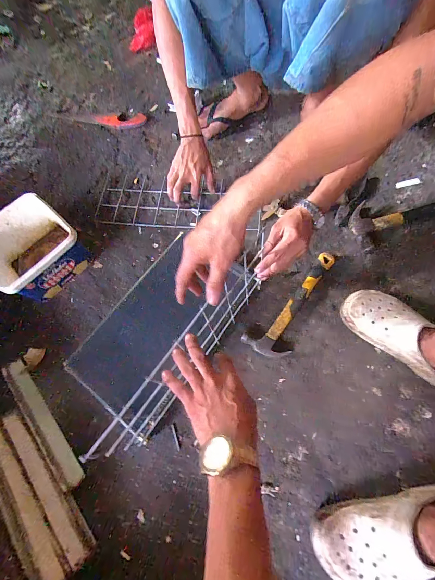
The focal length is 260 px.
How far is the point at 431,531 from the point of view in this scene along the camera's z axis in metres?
0.360

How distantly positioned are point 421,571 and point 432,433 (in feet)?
0.641

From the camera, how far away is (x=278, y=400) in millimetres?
528

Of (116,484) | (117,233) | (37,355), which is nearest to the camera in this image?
(116,484)

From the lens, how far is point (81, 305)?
2.099 ft

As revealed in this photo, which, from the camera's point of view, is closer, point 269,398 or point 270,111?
point 269,398

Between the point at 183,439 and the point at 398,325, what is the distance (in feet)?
1.523

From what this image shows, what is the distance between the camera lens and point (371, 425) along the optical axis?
49.1 centimetres

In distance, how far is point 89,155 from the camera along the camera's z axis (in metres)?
0.746

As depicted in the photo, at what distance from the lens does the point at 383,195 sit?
67.6 centimetres

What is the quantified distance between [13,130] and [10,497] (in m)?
0.926

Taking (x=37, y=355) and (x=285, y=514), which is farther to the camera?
(x=37, y=355)

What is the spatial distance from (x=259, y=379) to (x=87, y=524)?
0.389 metres

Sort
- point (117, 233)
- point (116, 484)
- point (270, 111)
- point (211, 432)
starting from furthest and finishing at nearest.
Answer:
1. point (270, 111)
2. point (117, 233)
3. point (116, 484)
4. point (211, 432)

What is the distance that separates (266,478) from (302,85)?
2.252 ft

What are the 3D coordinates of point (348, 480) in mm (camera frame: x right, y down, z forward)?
(229, 333, 460)

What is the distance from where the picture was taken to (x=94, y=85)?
0.816 metres

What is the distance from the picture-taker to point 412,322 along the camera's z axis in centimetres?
49.1

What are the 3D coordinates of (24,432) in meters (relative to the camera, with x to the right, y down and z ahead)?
(-0.374, 0.276, 0.510)

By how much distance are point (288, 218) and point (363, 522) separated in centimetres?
51.6

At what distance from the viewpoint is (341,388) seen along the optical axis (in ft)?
1.723

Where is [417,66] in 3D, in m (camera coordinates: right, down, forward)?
(0.190, -0.213, 0.250)

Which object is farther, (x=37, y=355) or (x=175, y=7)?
(x=37, y=355)
